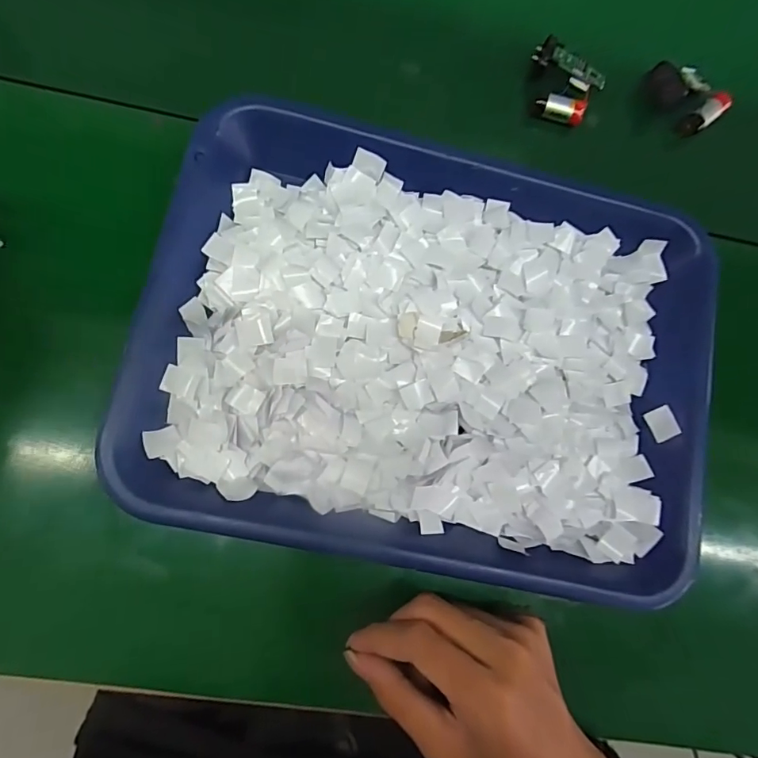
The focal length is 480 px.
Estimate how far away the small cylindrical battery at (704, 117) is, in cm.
36.0
